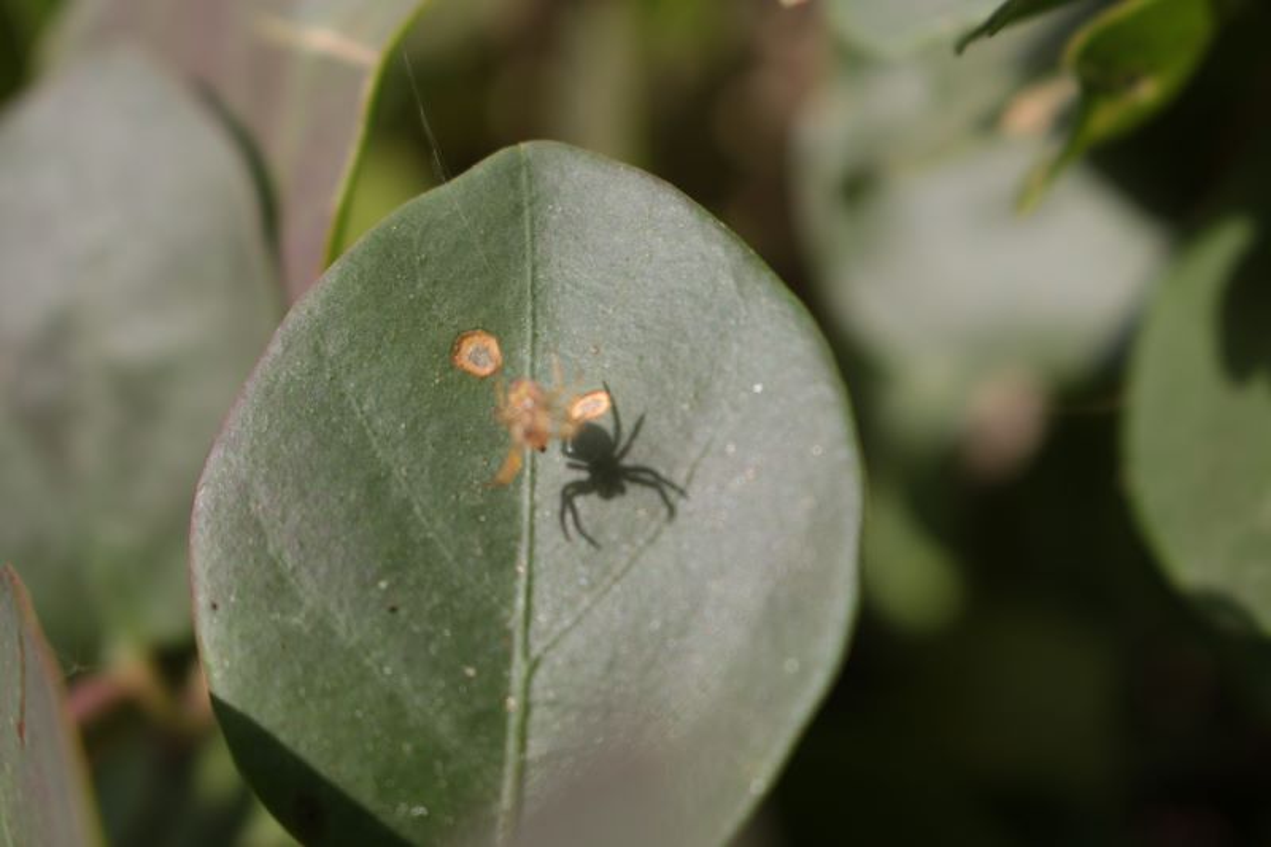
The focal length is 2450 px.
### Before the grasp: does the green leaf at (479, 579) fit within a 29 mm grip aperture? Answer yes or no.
no

